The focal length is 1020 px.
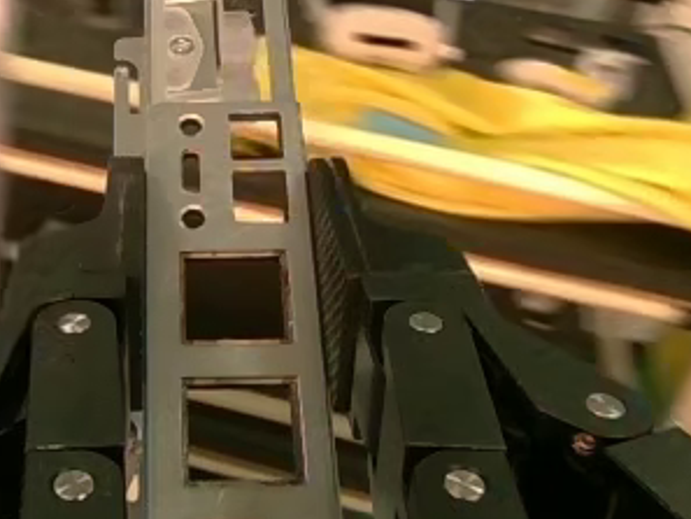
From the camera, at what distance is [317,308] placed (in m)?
0.156

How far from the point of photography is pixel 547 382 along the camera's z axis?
4.60 inches

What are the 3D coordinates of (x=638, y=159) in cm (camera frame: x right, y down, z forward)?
(30.3, -10.8, 113.0)

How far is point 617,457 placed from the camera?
0.107m

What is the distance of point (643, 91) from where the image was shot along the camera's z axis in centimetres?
139.8

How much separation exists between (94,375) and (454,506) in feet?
0.131

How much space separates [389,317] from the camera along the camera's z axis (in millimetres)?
122

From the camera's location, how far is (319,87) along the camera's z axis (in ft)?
3.928

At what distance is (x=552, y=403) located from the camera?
11.3 cm

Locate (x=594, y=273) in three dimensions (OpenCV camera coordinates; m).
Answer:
(0.251, 0.012, 1.108)

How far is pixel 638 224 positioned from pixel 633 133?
9.8 centimetres

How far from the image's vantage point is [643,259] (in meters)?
1.138

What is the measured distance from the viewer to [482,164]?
3.500 feet

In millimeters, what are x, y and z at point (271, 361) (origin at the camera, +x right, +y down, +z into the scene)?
(-11, 15, 149)

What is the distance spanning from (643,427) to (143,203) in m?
0.075

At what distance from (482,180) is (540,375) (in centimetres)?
96.6
